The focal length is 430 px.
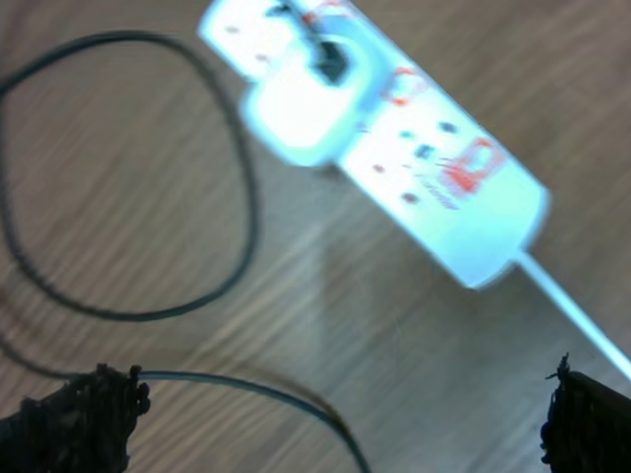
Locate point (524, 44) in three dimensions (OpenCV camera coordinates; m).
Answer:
(0.116, -0.106, 0.229)

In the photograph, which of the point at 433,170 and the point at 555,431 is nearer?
the point at 555,431

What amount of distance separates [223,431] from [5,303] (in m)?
0.17

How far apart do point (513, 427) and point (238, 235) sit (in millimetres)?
197

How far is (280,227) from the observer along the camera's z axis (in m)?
0.26

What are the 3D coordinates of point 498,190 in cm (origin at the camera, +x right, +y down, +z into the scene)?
(9.3, -2.3, 21.2)

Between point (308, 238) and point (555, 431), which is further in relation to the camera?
point (308, 238)

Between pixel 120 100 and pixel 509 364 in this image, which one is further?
pixel 120 100

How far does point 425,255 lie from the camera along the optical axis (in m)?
0.24

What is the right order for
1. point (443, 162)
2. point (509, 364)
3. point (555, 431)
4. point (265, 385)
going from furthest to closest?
point (265, 385)
point (509, 364)
point (443, 162)
point (555, 431)

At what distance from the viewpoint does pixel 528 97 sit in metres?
0.23

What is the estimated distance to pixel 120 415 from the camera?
91mm

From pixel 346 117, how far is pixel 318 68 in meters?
0.03

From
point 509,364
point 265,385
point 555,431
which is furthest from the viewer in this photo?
point 265,385

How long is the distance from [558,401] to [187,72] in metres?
0.26

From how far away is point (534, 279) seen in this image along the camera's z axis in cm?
23.4

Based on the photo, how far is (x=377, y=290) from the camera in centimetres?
25.1

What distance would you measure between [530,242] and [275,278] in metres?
0.15

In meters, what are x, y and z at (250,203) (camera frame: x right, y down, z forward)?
(-0.038, -0.020, 0.262)

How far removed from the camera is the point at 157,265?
10.84 inches

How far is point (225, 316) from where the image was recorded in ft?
0.88

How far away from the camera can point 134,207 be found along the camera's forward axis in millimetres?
276

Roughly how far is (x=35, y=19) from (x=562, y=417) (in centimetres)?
34.5
